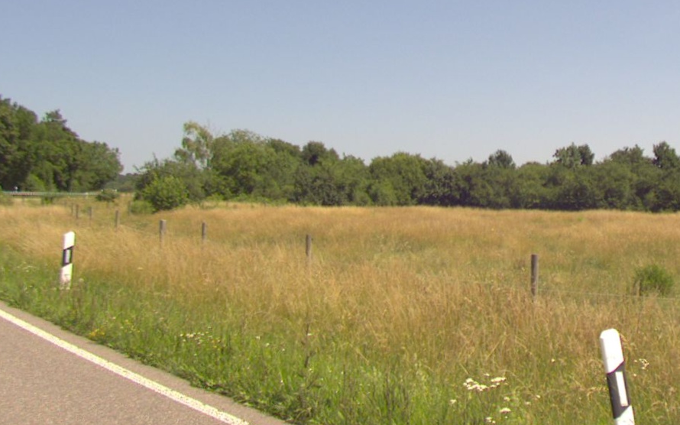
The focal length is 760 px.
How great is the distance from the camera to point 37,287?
11.9m

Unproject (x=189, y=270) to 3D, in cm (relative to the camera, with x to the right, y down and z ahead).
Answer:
(-231, 87, 1303)

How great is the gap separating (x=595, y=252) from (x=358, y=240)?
9914mm

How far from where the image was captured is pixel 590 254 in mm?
30295

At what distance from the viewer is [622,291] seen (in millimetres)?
18887

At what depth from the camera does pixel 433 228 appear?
142 feet

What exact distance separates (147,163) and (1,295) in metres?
74.1

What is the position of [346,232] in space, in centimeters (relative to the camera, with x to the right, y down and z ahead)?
(48, 95, 3851)

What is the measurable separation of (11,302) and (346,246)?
19322 mm

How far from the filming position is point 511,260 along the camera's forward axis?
25.5 meters

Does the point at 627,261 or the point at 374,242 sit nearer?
the point at 627,261

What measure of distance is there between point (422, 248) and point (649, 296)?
15.8 metres

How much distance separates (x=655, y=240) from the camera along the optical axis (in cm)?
3226

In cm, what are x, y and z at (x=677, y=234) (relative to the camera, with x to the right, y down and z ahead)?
(1542, 106, 3296)

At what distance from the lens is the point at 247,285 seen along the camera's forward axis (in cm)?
1486

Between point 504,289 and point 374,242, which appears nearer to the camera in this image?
point 504,289

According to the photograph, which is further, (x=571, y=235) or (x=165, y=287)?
(x=571, y=235)

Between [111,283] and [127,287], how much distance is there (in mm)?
1738

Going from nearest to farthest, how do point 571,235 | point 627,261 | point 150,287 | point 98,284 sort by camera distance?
point 98,284 → point 150,287 → point 627,261 → point 571,235

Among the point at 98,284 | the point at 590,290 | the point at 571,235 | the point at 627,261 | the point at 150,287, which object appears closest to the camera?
the point at 98,284

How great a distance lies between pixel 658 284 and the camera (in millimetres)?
18274

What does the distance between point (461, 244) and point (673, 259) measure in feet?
31.4

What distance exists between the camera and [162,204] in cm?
6514
